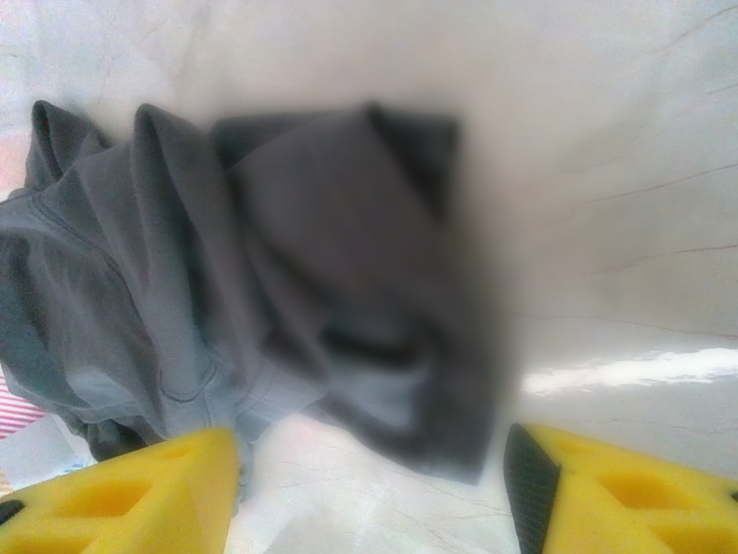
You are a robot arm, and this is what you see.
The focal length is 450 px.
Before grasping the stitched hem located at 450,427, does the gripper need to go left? no
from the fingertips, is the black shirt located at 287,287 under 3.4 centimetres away no
